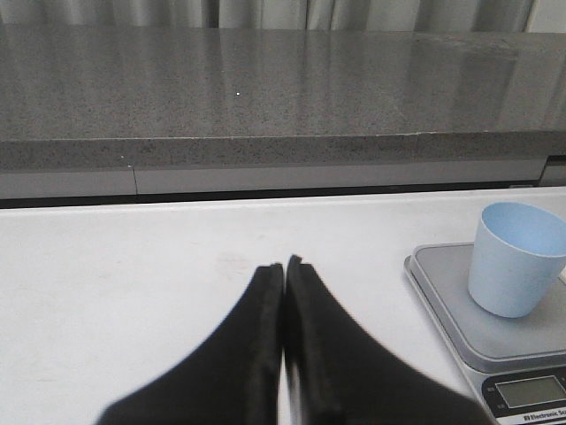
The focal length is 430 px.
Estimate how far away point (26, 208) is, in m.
0.561
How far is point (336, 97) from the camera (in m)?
0.674
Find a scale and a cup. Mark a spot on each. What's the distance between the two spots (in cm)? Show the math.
Scale: at (511, 359), depth ~ 35.6 cm
Cup: at (511, 266), depth ~ 35.1 cm
Gap across the image ~ 7.6 cm
Depth gap = 35.6 - 35.1 = 0.5 cm
Distance = sqrt(gap across the image**2 + depth gap**2) = sqrt(7.6**2 + 0.5**2) = 7.6 cm
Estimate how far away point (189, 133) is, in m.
0.547
